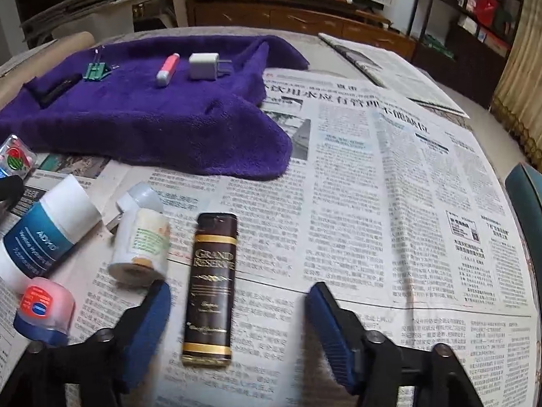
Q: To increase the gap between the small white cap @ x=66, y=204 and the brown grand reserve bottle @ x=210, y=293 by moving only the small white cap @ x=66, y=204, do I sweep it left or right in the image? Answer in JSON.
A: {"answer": "left"}
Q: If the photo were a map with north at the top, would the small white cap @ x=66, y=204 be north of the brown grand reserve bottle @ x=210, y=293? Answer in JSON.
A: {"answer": "yes"}
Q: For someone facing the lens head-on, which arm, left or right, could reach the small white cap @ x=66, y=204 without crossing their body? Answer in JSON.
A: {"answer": "right"}
